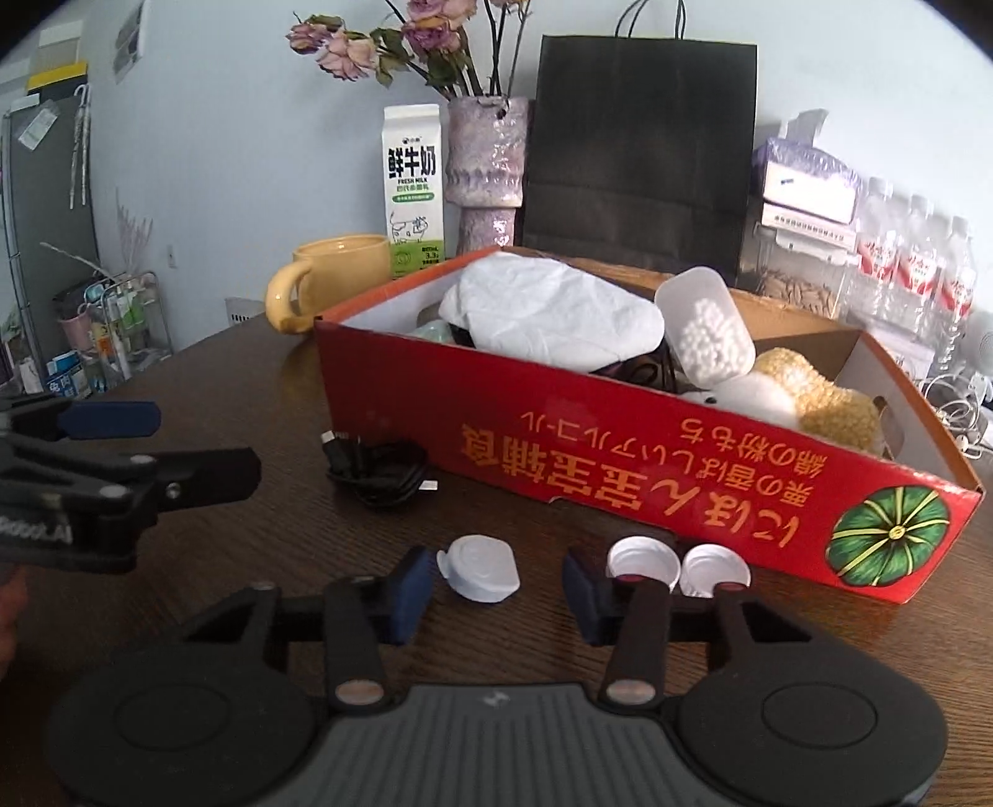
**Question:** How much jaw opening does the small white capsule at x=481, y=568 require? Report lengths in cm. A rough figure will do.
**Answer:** 3 centimetres.

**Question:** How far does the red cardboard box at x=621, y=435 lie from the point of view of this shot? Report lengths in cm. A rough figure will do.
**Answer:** 17 centimetres.

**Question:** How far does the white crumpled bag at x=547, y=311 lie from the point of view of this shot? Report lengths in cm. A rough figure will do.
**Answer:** 23 centimetres.

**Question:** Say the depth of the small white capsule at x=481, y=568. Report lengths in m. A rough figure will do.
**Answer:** 0.16 metres.

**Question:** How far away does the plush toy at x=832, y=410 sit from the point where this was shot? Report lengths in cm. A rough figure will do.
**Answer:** 20 centimetres.

